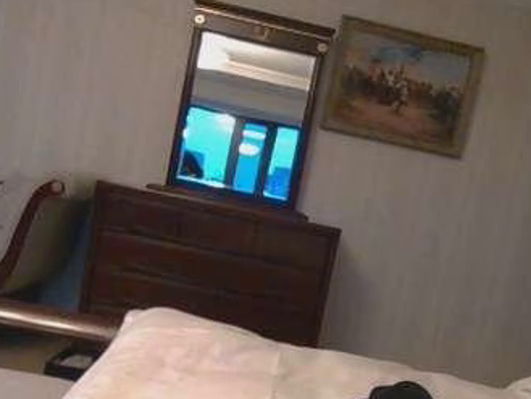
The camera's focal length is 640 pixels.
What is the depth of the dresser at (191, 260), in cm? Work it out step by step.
Actual size ≈ 108.8 cm
Edge pixels: (90, 245), (328, 281)
Size in the image = sqrt((328 - 90)^2 + (281 - 245)^2) = 241 px
Distance from the camera = focal length * actual size / size in the image = 640 * 108.8 / 241 = 288.9 cm
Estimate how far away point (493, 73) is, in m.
3.41
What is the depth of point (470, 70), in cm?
339.0
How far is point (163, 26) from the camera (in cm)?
319.5
